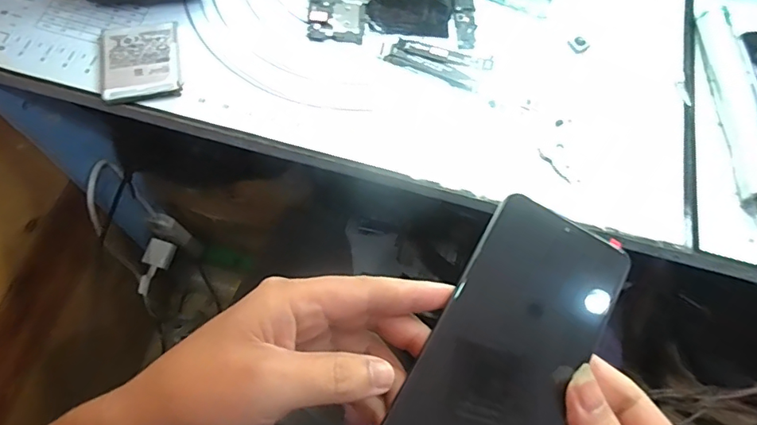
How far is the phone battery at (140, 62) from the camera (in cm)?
41.1
